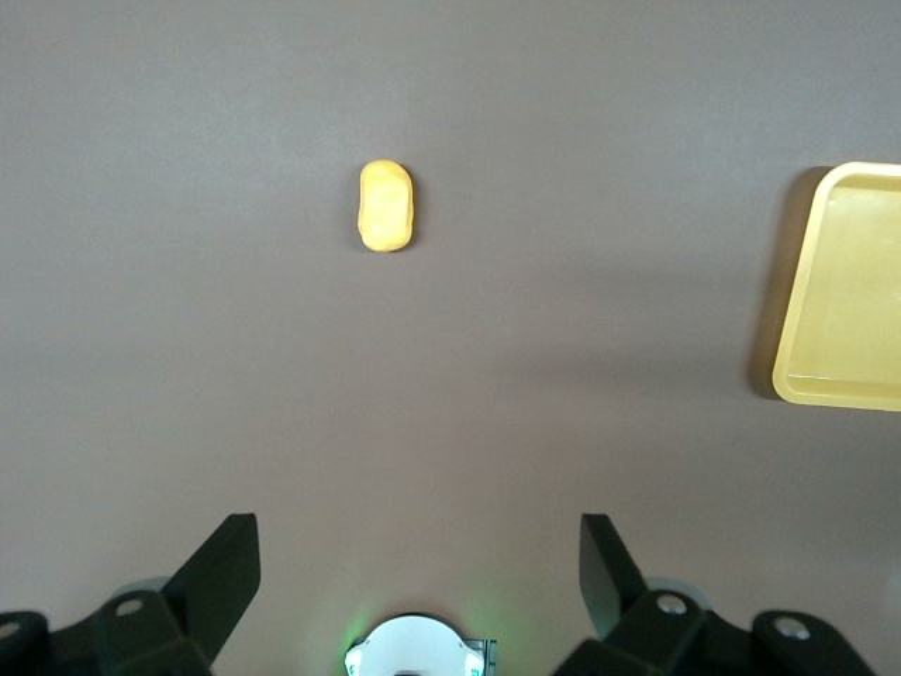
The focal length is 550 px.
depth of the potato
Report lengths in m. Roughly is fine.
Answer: 0.54 m
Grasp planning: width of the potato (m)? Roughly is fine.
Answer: 0.06 m
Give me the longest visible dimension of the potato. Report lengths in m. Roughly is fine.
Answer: 0.09 m
